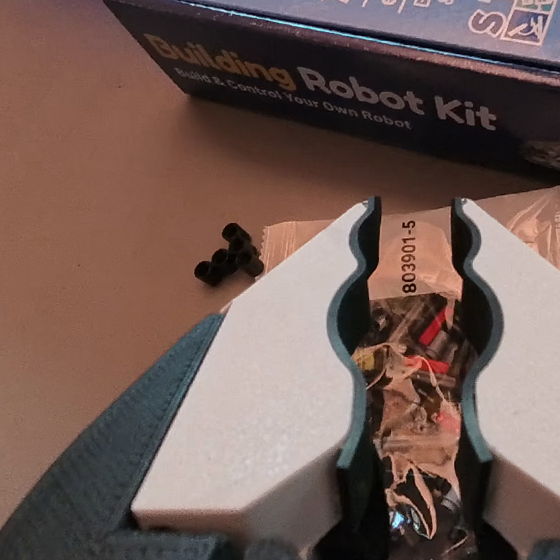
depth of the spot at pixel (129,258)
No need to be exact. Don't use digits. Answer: twenty-four centimetres
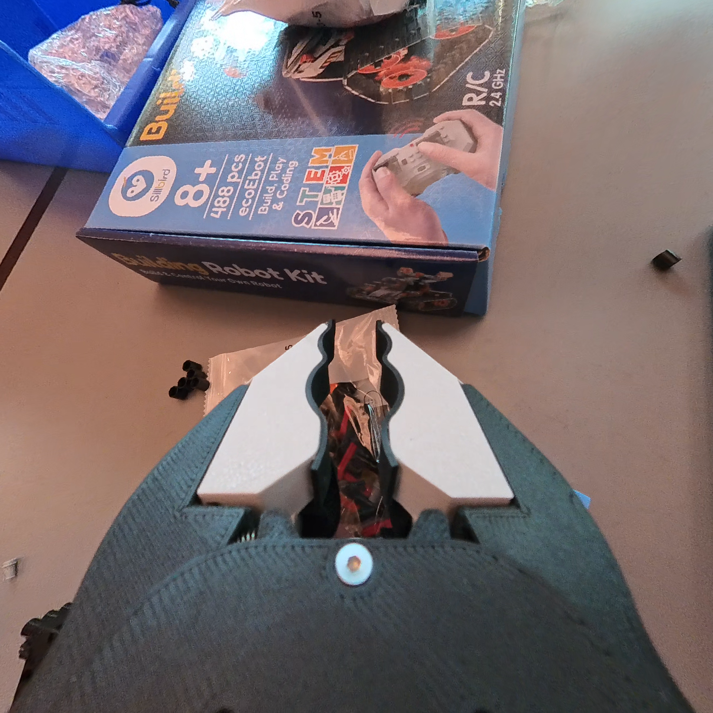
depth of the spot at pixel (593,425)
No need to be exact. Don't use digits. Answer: fourteen centimetres
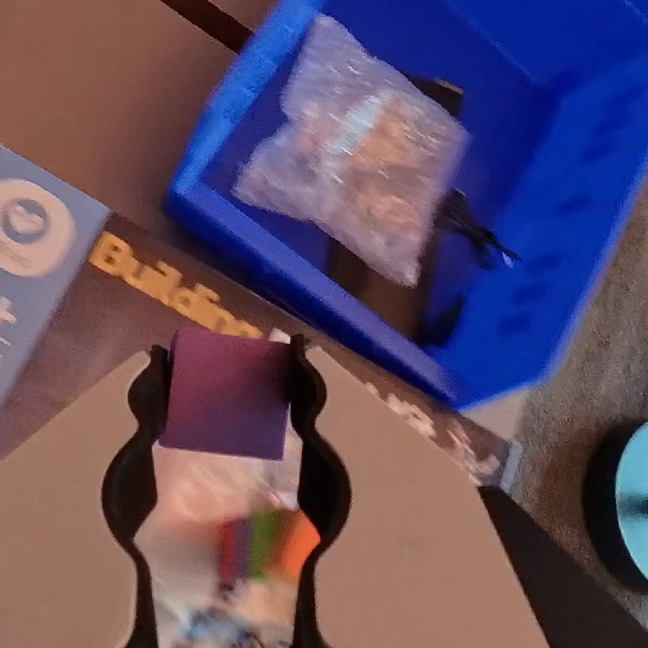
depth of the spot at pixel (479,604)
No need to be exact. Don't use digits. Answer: eight centimetres
